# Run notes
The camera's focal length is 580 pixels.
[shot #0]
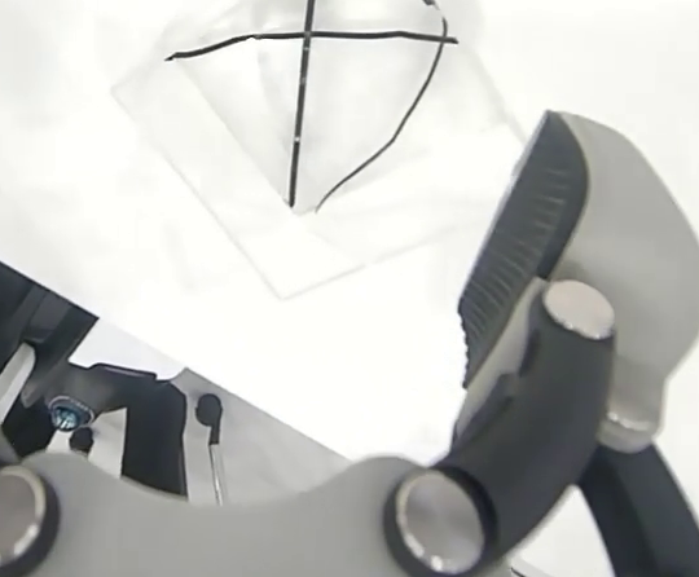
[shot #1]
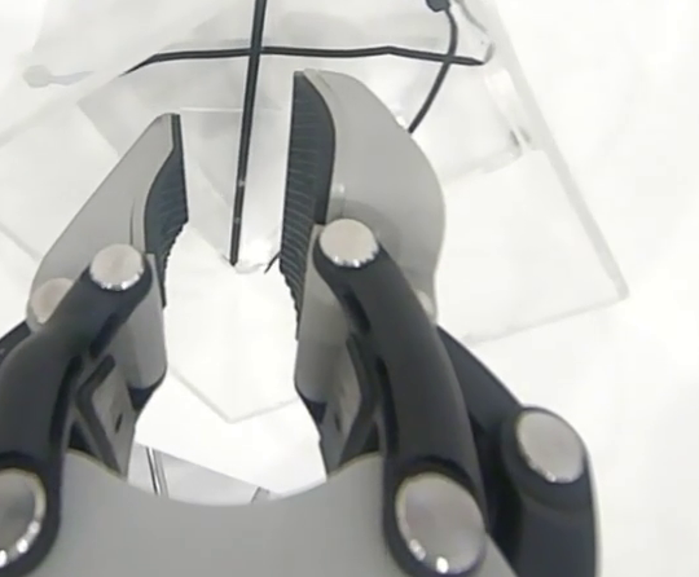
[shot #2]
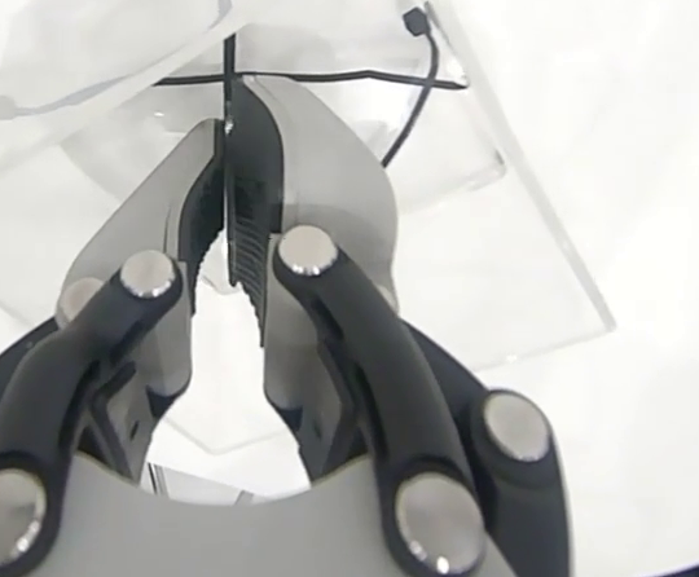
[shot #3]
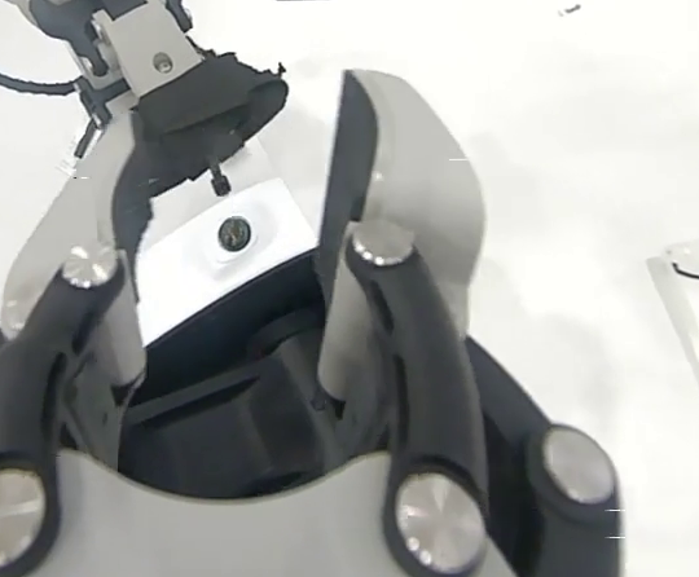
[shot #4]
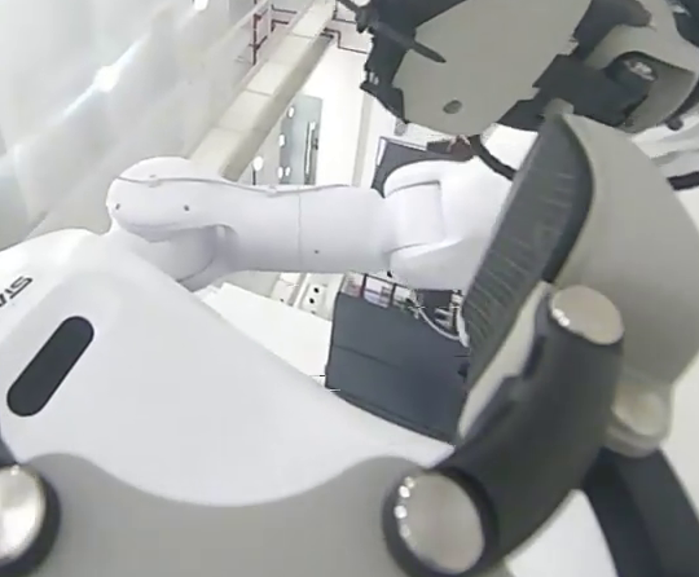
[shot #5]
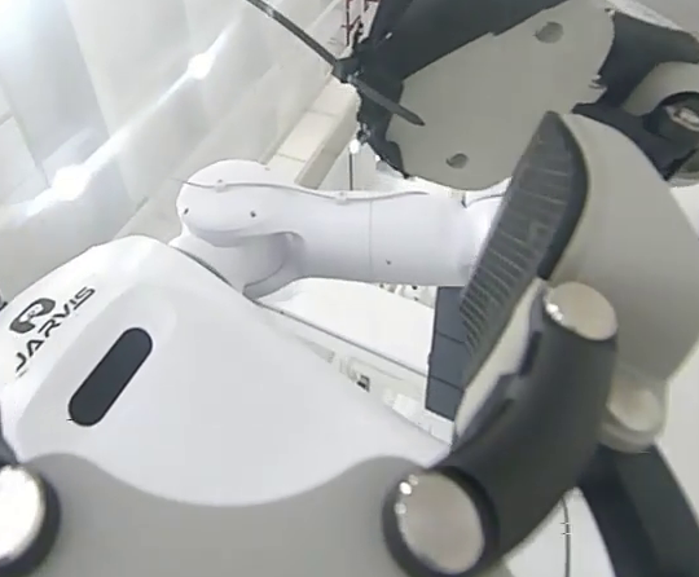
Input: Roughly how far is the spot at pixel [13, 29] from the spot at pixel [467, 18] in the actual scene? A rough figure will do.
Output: 396 centimetres
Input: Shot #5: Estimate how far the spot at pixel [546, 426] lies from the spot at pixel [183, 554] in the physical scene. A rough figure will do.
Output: 5 centimetres
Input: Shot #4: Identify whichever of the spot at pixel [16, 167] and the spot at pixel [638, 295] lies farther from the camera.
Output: the spot at pixel [16, 167]
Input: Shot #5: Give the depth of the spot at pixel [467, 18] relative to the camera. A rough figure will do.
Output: 18 centimetres
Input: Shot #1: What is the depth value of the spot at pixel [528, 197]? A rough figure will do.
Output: 17 centimetres
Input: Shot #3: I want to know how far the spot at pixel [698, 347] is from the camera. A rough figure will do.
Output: 33 centimetres
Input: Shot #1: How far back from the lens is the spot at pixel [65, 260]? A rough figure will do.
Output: 8 centimetres
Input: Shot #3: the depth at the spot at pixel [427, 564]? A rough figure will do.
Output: 7 centimetres
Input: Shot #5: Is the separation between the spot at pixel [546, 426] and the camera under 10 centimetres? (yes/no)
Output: yes
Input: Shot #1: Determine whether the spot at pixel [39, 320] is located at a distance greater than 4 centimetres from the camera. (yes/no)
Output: yes
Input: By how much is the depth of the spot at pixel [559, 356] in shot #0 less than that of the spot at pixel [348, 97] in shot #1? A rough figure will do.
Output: 2 centimetres
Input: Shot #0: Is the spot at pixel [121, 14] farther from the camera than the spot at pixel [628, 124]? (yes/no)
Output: no
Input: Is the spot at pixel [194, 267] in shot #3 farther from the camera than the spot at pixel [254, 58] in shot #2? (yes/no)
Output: yes
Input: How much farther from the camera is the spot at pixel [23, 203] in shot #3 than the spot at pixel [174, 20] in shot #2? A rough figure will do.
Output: 131 centimetres
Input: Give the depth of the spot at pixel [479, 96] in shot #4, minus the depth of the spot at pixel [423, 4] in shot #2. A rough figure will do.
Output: 6 centimetres
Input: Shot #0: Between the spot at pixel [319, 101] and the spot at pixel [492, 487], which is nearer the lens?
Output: the spot at pixel [492, 487]
